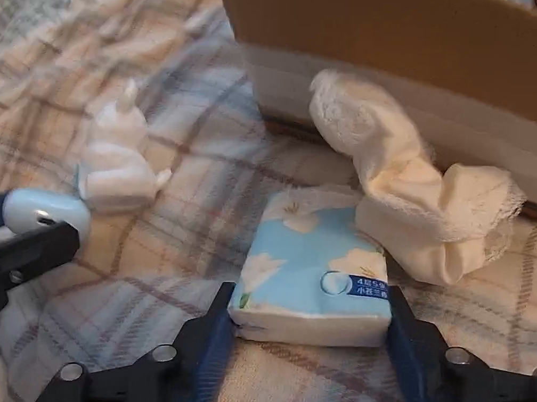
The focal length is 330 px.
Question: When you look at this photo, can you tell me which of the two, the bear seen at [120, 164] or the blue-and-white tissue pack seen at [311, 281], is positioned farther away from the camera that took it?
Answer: the bear

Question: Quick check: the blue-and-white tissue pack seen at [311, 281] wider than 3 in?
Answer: no

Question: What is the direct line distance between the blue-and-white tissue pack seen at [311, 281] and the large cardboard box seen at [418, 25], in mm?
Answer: 92 mm

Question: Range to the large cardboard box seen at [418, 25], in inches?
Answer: 3.6 in

